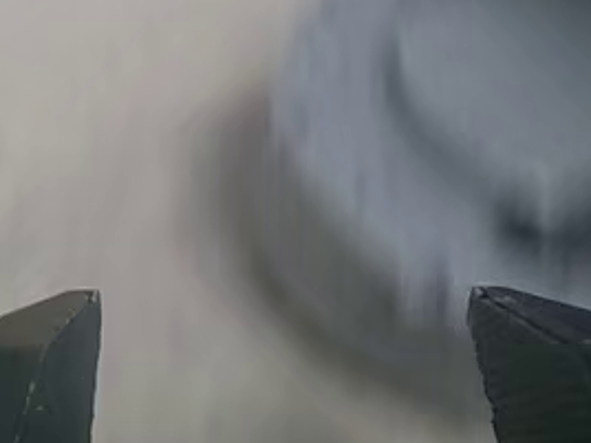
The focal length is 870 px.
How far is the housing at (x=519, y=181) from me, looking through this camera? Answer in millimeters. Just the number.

129

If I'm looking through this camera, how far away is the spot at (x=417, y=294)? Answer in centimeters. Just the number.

12.5

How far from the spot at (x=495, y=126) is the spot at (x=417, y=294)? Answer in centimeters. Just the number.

2.8

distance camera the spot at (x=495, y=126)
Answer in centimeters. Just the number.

13.1

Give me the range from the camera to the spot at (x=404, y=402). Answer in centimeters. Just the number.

13.3

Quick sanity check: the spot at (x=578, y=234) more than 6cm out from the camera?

yes

